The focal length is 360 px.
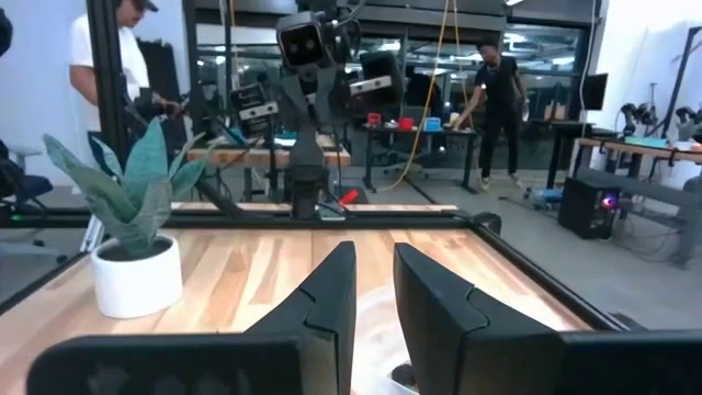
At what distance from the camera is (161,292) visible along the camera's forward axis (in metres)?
0.444

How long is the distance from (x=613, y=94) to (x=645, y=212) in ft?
4.172

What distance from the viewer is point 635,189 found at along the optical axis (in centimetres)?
293.3

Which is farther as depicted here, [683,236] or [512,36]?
[512,36]

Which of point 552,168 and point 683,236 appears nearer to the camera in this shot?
point 683,236

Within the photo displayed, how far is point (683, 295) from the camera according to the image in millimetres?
2202

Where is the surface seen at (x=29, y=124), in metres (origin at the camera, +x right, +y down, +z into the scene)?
(-2.810, -0.634, 3.088)

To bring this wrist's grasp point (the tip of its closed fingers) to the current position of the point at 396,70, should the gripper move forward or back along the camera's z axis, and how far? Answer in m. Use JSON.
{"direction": "forward", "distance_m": 0.271}

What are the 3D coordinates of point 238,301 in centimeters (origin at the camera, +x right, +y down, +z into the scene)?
(-14.9, 13.9, 47.5)

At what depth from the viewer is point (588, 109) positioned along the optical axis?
11.833 feet

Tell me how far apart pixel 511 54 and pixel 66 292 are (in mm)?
4880

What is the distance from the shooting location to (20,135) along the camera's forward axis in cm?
308.7

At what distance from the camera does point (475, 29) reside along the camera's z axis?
4.214 m

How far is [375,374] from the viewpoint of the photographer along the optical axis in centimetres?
35.5

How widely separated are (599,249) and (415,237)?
286.4cm

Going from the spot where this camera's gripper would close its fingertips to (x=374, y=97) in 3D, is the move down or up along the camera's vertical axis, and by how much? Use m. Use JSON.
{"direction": "up", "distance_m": 0.128}

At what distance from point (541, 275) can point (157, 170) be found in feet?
1.923

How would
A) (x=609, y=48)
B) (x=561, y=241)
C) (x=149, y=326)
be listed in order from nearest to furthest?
(x=149, y=326), (x=561, y=241), (x=609, y=48)

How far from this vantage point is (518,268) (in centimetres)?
60.6

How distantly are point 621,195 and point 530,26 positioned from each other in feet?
7.714

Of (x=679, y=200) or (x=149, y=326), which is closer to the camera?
(x=149, y=326)

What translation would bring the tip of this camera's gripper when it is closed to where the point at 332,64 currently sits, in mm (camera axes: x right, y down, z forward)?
(-29, -166, 286)

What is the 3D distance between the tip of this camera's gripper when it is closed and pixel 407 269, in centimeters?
2.0

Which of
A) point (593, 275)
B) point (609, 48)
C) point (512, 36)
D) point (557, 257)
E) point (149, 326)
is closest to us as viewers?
point (149, 326)

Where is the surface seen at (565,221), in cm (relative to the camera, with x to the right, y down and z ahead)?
(196.4, 22.0, 322.7)

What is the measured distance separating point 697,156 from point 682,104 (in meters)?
1.122

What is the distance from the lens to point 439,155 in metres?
4.741
